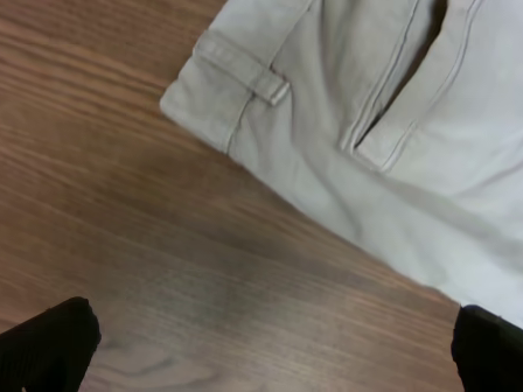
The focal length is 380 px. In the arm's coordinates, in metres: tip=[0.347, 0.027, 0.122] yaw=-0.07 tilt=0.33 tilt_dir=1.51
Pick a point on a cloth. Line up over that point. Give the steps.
Cloth: pixel (457, 151)
Going straight down, the gripper lands at: (276, 214)
Gap right in the picture ≈ 0.105 m
Gap up in the picture ≈ 0.038 m
Picture right, in the arm's axes = (cos(yaw), sin(yaw)) = (cos(-0.07), sin(-0.07)) = (0.998, -0.070)
Picture up, in the arm's axes = (-sin(yaw), cos(yaw)) = (0.070, 0.998)
Move = gap right × picture right + gap up × picture up = 0.105 × (0.998, -0.070) + 0.038 × (0.070, 0.998) = (0.107, 0.031) m
Target = tip + move = (0.347, 0.027) + (0.107, 0.031) = (0.454, 0.058) m
Distance to move = √(0.107² + 0.031²) = 0.111 m
Already lined up (within 0.02 m)? 0.111 ≥ 0.02, so no
